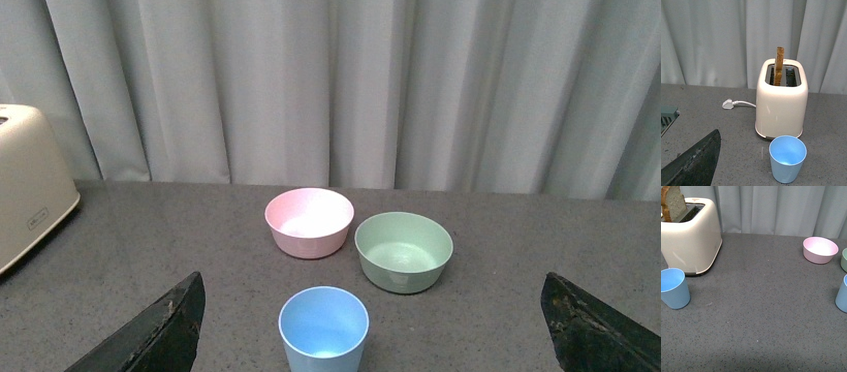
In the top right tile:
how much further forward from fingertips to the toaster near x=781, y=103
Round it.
Still 11 in.
